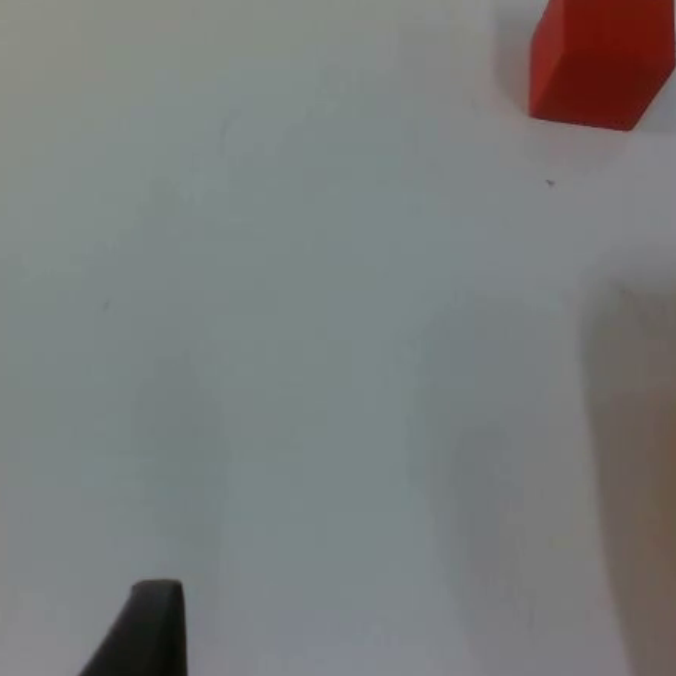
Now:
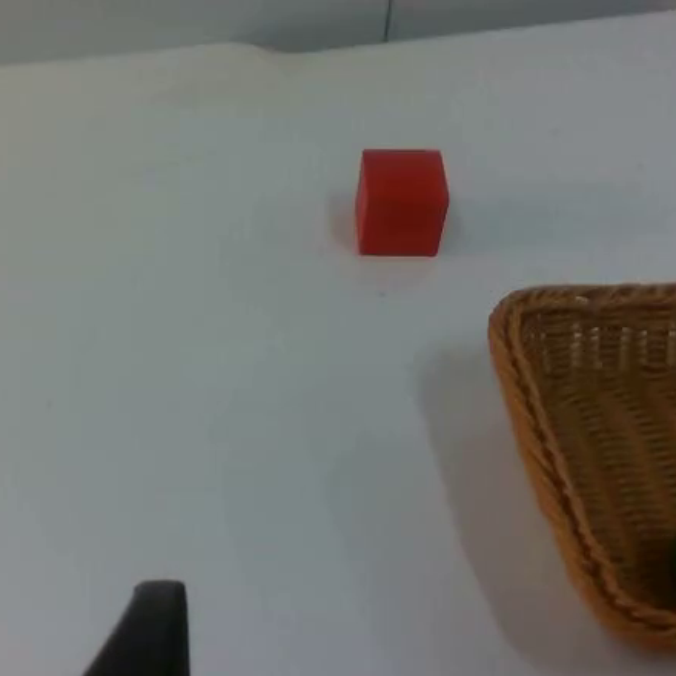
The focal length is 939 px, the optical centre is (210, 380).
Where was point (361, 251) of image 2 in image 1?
[533, 111]
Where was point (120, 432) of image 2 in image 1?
[196, 364]
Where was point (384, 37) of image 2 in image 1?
out of view
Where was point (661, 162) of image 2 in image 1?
out of view
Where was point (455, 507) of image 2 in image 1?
[614, 518]
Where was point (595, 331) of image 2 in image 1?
out of view
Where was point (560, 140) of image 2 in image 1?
out of view
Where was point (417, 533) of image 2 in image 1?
[561, 550]
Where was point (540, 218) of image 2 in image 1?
out of view
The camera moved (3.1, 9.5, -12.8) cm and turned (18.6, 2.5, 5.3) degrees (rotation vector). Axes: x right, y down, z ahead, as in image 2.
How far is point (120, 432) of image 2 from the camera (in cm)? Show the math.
In image 1: (196, 364)
Lens distortion: small
Without the rotation = (196, 364) rotated by (-18.6, -2.5, -5.3) degrees = (166, 682)
Disparity in y = 682 − 432 = 250 px
Pixels from centre = 682 − 380 = 302 px
Depth = (focal length × move down − pixels from centre × move ahead) ÷ disparity = (939 × 9.5 − 302 × (-12.8)) ÷ 250 = (8920.5 − (-3865.6)) ÷ 250 = 12786.1 ÷ 250 = 51.1 cm
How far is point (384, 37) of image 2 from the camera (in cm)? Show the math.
In image 1: out of view, so can't triangulate
Estimated depth ≈ 80.8 cm
